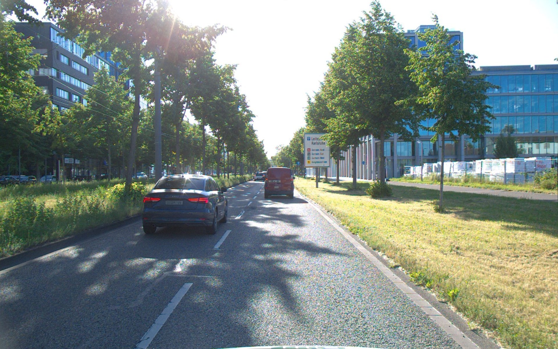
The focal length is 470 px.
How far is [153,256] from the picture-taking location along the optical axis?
8412mm

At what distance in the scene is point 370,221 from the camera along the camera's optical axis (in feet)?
42.4

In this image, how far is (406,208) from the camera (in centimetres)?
1880

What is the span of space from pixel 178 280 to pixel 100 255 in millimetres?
2655

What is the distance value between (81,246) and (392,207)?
13174 millimetres

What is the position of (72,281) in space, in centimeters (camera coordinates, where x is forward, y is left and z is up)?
(651, 292, -145)

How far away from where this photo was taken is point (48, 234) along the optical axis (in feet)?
29.4

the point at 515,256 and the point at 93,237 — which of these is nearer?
the point at 515,256

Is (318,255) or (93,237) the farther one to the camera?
(93,237)

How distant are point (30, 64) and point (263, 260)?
86.5 ft

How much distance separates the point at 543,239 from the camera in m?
10.3

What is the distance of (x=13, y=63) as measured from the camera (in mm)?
26451

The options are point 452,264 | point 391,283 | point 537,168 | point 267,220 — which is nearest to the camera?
point 391,283

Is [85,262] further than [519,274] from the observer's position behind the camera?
Yes

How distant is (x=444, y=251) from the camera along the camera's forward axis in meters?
8.37

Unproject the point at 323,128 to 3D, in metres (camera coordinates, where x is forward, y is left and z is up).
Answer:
(45.11, -3.85, 3.90)

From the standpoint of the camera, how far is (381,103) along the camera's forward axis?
25458mm

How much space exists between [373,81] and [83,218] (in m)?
19.4

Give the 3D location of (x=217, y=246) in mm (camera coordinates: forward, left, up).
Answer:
(9483, 1329, -1438)

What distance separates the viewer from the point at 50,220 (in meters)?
9.84

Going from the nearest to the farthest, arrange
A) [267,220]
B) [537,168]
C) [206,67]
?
1. [267,220]
2. [206,67]
3. [537,168]

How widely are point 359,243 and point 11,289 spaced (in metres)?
6.44

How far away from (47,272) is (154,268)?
1.54 m
